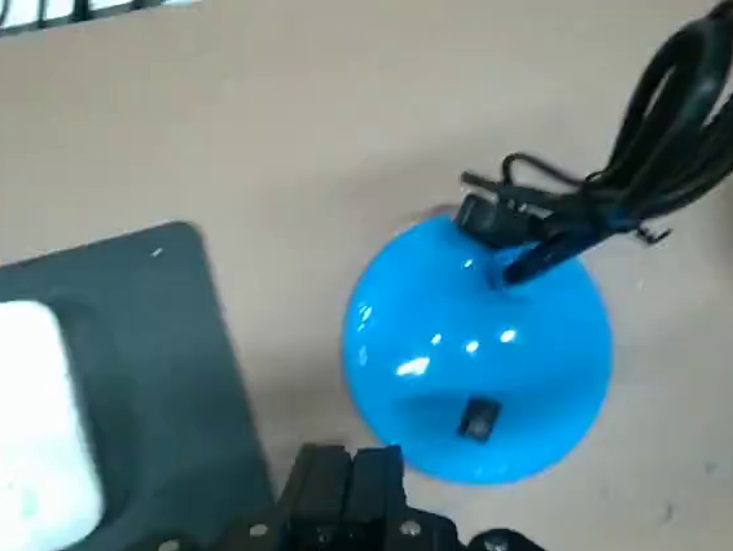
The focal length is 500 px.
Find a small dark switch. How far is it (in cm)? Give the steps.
Position in the image: (481, 418)
Edge pixels: (472, 438), (487, 398)
Apparent span = sqrt((487 - 472)**2 + (438 - 398)**2) = 43 px
Actual span ~ 1.9 cm
Depth = focal length * actual span / apparent span = 500 * 1.9 / 43 = 22.1 cm
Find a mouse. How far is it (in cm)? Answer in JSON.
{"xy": [16, 420], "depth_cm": 20.8}
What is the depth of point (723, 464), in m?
0.265
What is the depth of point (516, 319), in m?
0.254
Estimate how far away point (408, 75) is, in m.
0.273
